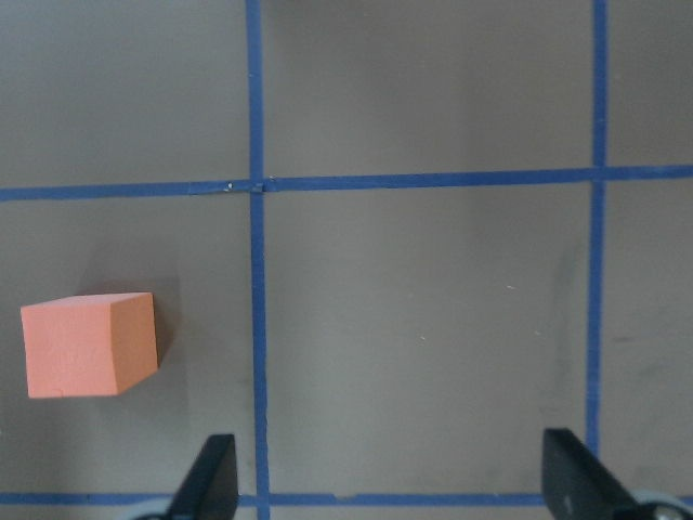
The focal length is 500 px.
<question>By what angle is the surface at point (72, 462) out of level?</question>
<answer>0°</answer>
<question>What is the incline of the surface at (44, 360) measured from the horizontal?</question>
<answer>2°</answer>
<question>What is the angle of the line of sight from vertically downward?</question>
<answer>5°</answer>
